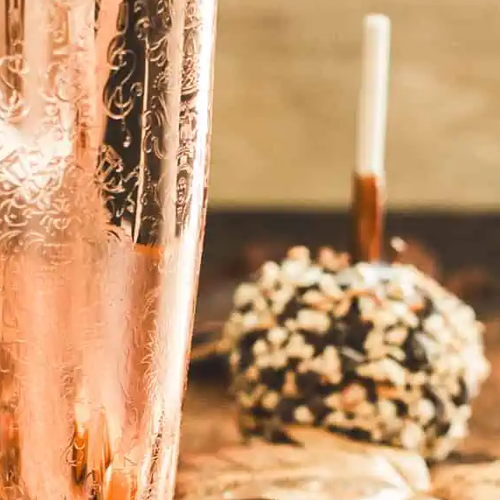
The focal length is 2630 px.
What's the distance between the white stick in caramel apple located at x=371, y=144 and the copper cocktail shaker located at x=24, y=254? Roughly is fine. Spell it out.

nineteen centimetres

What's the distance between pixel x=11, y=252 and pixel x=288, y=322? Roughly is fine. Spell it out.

sixteen centimetres

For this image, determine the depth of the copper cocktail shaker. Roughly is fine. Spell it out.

sixty centimetres

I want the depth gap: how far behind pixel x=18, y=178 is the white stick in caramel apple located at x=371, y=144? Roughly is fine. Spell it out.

seventeen centimetres

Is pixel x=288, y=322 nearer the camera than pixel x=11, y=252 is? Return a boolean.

false

